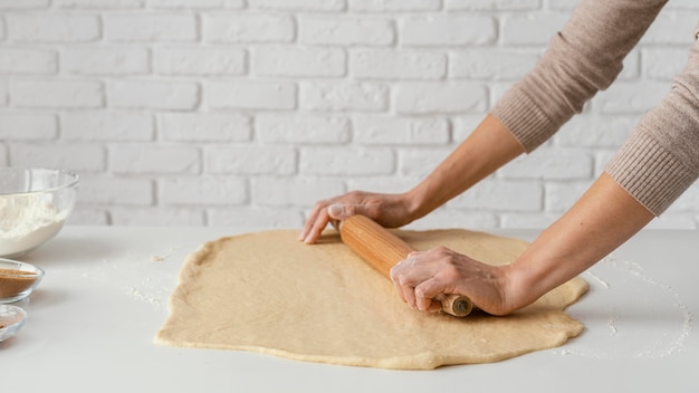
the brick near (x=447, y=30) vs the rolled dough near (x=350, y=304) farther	the brick
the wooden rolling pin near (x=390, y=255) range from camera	1.7 m
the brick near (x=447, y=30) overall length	0.2 m
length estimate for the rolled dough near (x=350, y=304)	0.5 m
